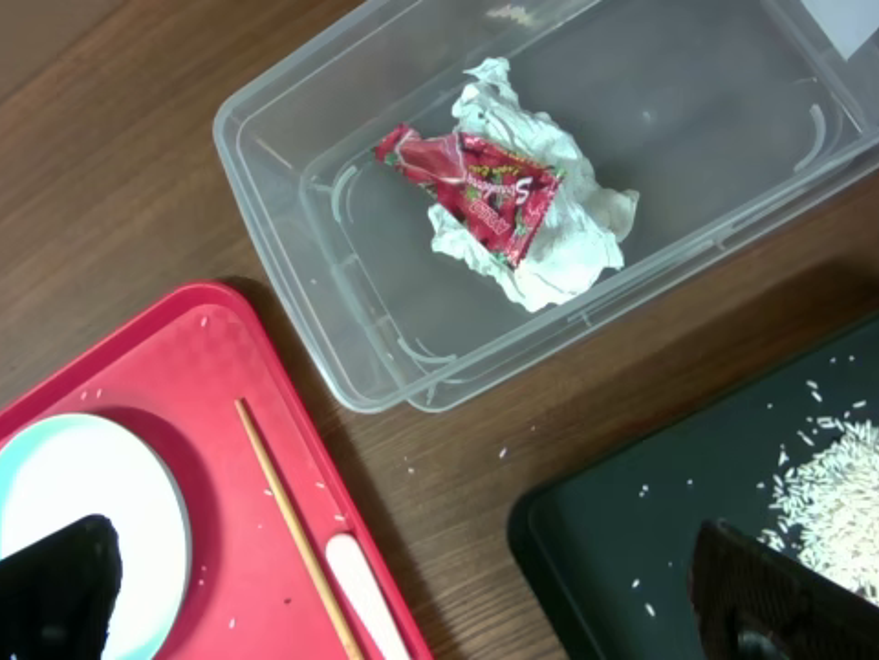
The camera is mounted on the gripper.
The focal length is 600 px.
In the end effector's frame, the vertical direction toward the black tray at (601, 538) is down.
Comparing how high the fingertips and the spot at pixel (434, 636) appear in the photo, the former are higher.
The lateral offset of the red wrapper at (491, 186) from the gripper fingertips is 0.05 meters to the right.
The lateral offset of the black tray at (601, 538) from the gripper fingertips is 0.11 meters to the right.
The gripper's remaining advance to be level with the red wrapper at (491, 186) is 0.26 meters.
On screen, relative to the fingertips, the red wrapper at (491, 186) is higher.
